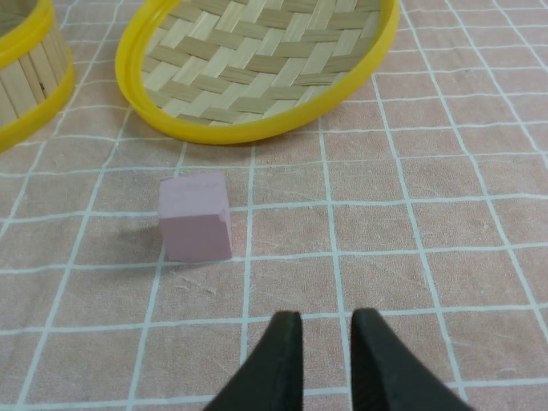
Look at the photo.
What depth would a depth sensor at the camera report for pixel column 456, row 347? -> 237 mm
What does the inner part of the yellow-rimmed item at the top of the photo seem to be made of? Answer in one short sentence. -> It seems to be made of woven bamboo strips.
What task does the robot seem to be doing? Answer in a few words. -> picking up the small block
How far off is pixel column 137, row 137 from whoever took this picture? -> 379 mm
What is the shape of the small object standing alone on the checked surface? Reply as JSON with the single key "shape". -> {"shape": "cube"}
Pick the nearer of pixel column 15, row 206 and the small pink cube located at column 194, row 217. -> The small pink cube located at column 194, row 217
